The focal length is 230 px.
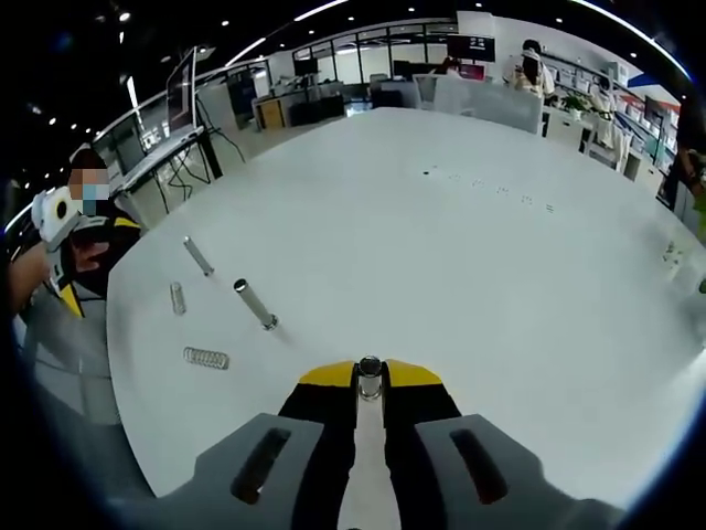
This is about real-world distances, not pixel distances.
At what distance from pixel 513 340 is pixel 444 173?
297mm

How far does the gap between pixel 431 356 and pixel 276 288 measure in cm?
16.1

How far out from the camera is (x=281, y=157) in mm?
531

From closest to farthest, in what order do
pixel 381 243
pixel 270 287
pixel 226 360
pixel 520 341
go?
1. pixel 520 341
2. pixel 226 360
3. pixel 270 287
4. pixel 381 243

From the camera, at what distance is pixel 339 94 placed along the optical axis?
426.0cm

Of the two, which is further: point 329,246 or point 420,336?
point 329,246

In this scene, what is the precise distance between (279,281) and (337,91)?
18.164 ft

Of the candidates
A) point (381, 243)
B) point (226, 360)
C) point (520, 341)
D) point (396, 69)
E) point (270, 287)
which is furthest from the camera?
point (396, 69)

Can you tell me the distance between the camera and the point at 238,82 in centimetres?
356.6

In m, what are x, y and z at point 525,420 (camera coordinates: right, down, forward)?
(0.120, 0.115, 0.109)

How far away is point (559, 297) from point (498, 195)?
189 millimetres

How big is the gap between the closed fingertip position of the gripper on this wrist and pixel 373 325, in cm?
6.4

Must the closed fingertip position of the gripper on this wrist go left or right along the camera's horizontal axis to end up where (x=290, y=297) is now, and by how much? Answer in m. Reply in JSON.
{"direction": "left", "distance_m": 0.072}

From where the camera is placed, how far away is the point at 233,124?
410.4 centimetres

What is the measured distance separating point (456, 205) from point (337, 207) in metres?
0.16

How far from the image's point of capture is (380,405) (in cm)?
14.1

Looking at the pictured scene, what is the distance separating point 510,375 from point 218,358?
24.9cm

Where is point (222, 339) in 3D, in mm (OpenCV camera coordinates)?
(-135, 75, 190)

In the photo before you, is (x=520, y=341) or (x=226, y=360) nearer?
(x=520, y=341)

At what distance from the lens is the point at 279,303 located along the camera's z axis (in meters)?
0.21

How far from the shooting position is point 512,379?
0.441ft

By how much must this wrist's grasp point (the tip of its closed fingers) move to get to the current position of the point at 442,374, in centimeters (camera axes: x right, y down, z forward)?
(5.6, 2.1, 2.5)

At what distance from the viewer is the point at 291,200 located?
353 mm

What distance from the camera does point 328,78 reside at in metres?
4.17

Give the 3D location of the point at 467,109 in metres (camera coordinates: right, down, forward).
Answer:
(0.427, -0.612, 0.723)

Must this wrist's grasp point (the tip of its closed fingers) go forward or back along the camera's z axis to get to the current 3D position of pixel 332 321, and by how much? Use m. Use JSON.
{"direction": "forward", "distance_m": 0.069}

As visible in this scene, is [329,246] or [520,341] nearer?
[520,341]
